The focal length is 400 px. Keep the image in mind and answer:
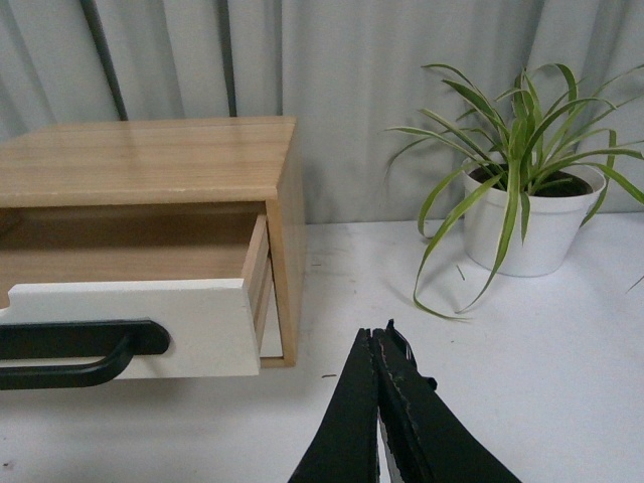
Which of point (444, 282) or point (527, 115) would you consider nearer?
point (527, 115)

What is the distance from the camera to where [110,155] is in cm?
42.1

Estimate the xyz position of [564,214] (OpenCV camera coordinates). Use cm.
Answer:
(30.3, -3.9, 49.9)

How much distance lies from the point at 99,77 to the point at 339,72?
351 mm

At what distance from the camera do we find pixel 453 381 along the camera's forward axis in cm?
41.7

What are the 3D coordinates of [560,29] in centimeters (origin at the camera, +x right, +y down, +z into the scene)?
(31.9, -29.0, 53.1)

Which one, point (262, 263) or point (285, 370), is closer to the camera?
point (262, 263)

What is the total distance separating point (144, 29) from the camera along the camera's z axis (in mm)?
541

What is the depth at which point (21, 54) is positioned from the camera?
559 mm

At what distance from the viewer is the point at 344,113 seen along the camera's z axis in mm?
610

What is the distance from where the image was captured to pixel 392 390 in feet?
0.250

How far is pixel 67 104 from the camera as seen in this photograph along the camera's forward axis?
0.596 meters

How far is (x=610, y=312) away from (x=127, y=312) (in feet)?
1.798

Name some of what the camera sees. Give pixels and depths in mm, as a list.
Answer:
- handle (70,352): 256 mm

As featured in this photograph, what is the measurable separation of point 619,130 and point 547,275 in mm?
249

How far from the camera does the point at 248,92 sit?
1.919ft

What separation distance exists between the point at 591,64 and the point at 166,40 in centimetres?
60.3

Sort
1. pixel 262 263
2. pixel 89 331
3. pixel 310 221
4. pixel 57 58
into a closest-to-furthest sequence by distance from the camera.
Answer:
pixel 89 331 → pixel 262 263 → pixel 57 58 → pixel 310 221
